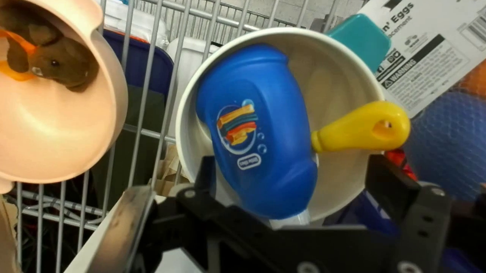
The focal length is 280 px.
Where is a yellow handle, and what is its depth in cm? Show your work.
Pixel: (360, 129)
Opposite edges: (360, 107), (361, 149)
Apparent size = √((361 - 360)² + (149 - 107)²) = 42 px
True size ≈ 2.4 cm
Depth = focal length × true size / apparent size = 280 × 2.4 / 42 = 16.0 cm
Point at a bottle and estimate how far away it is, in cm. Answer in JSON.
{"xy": [265, 124], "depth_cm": 15.7}
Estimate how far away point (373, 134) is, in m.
0.149
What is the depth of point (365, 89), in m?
0.161
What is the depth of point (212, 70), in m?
0.164
